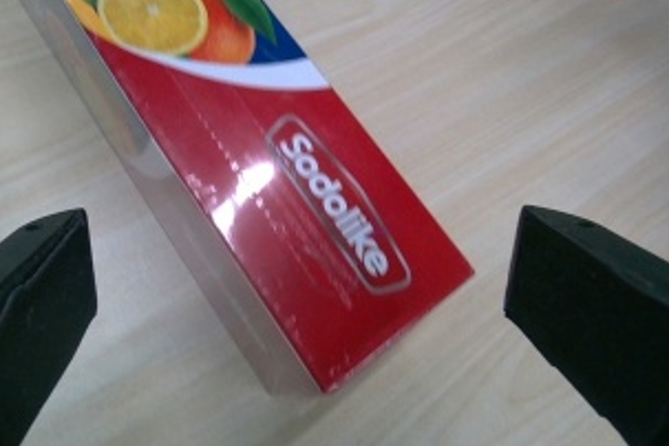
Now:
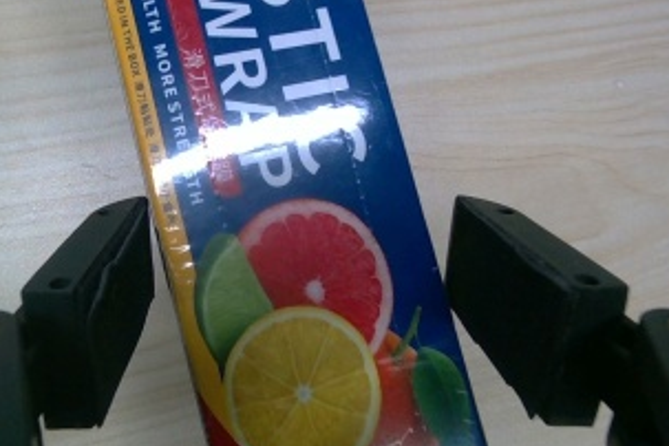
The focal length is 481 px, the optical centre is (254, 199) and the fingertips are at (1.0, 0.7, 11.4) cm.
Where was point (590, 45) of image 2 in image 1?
out of view
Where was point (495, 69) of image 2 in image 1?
out of view
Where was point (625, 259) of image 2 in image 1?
[395, 23]
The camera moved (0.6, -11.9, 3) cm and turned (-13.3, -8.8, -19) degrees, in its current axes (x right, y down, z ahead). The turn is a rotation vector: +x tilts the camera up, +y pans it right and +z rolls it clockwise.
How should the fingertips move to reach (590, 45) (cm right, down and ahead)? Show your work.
Match in image 1: out of view, so can't triangulate
Depth: about 16.4 cm
Right of the camera: about 11.6 cm
Down from the camera: about -5.3 cm
Offset = (right, down, depth) - fingertips = (11.6, -5.3, 16.4) - (1.0, 0.7, 11.4) = (10.6, -6.0, 5.0) cm
Between the fingers? no
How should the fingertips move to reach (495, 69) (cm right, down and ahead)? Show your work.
Match in image 1: out of view, so can't triangulate
Depth: about 15.8 cm
Right of the camera = (x - centre x) * depth / focal length = (495 - 254) * 15.8 / 481 = 7.9 cm
Down from the camera = (y - centre y) * depth / focal length = (69 - 199) * 15.8 / 481 = -4.3 cm
Offset = (right, down, depth) - fingertips = (7.9, -4.3, 15.8) - (1.0, 0.7, 11.4) = (6.9, -5.0, 4.4) cm
Between the fingers? no
